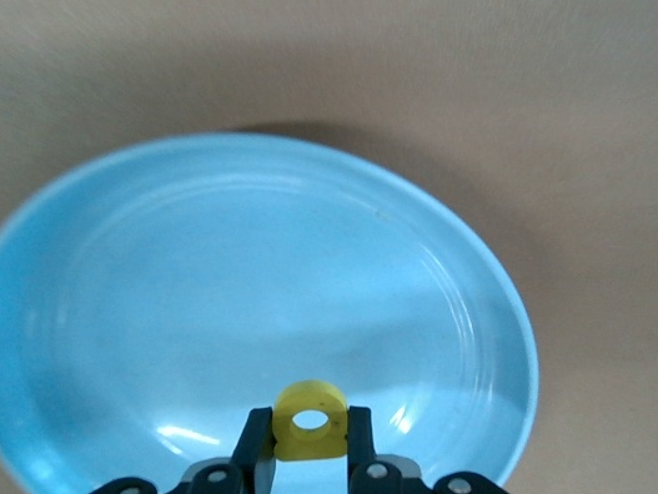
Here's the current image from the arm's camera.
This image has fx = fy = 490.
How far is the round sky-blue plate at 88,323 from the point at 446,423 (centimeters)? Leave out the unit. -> 14.3
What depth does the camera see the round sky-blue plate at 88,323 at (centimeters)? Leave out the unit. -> 18.1
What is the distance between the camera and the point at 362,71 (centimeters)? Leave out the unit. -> 14.3
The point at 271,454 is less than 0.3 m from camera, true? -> yep
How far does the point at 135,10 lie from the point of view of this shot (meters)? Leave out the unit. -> 0.138
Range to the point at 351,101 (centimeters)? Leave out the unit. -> 14.7
